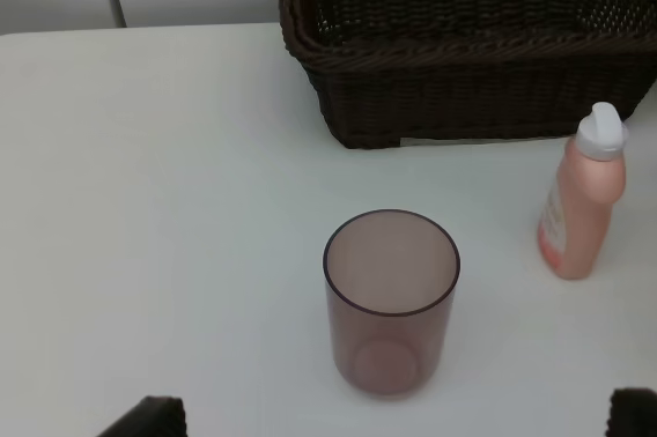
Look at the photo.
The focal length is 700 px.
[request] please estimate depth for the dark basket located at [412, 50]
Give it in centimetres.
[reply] About 46.8 cm
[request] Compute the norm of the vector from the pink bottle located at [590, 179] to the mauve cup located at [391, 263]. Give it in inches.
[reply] About 5.0 in
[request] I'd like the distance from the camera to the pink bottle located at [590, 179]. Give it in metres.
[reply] About 0.413 m
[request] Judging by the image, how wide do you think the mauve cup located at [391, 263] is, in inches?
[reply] About 2.5 in
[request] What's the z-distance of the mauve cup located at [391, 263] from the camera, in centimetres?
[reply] About 40.0 cm
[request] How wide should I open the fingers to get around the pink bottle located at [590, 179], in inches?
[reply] About 1.6 in
